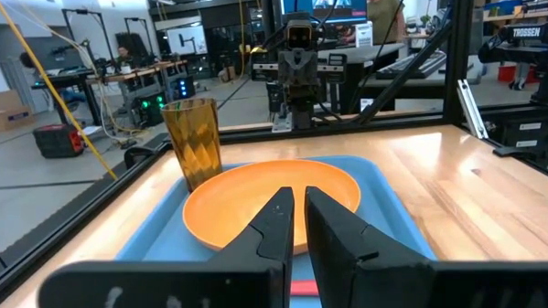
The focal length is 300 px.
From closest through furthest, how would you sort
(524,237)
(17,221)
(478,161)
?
(524,237) < (478,161) < (17,221)

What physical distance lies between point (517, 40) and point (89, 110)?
516.7 cm

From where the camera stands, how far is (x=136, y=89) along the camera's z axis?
16.252ft

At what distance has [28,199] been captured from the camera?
111.79 inches

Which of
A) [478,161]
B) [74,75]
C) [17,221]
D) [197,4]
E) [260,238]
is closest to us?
[260,238]

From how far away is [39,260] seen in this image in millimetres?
404

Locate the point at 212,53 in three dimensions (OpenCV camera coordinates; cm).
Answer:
(-118.9, -195.1, 573.2)

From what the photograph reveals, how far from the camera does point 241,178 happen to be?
0.53m

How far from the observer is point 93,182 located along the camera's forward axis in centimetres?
306.1

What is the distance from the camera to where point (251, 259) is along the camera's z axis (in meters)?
0.06

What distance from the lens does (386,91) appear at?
0.73 meters

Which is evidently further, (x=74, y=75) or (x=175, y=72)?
(x=175, y=72)

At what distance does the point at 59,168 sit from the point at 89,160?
0.34 m

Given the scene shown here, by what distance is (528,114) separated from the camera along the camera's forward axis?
2.322ft

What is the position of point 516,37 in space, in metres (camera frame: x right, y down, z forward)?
(0.602, -0.291, 0.731)

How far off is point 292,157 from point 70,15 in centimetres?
546.7

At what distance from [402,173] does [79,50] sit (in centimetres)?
470.9

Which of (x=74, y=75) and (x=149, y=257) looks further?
(x=74, y=75)

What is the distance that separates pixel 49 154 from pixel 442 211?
484.2 centimetres

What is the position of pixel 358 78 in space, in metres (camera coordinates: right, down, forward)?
(0.290, -0.262, 1.023)

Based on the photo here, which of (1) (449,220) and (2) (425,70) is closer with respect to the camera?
(1) (449,220)

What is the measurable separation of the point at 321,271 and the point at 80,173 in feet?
12.98

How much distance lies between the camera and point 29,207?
267.8 centimetres
